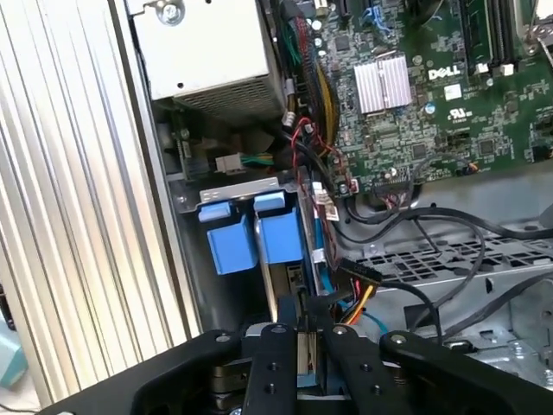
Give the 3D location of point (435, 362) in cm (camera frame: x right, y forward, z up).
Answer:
(4.3, 9.2, -4.1)

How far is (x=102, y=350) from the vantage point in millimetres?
392

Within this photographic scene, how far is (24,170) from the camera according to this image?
372 millimetres

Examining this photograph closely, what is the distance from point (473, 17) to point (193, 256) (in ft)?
0.95

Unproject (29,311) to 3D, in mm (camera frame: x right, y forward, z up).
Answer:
(-290, 396, -117)

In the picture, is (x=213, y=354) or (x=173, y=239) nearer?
(x=213, y=354)

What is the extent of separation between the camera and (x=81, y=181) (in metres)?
0.37

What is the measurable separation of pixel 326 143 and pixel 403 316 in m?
0.14

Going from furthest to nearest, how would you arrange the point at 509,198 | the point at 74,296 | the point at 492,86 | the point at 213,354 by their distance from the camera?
the point at 74,296
the point at 509,198
the point at 492,86
the point at 213,354

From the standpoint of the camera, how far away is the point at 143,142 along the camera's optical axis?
0.18 meters

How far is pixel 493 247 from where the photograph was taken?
281 millimetres

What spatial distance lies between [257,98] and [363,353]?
17.0cm

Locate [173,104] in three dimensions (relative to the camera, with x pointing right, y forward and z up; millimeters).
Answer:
(-58, 189, 60)

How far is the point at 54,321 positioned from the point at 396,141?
0.42 m

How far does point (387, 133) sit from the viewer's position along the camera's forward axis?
1.009ft

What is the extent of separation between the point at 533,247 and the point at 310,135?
0.20 metres

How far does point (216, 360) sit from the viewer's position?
4.01 inches

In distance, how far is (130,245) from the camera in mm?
372

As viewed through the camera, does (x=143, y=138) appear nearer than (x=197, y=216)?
Yes

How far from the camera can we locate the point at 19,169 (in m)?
0.37

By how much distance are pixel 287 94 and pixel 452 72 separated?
0.478 ft

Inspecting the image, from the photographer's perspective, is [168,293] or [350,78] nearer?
[350,78]

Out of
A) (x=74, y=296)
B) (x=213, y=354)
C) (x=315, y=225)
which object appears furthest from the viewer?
(x=74, y=296)
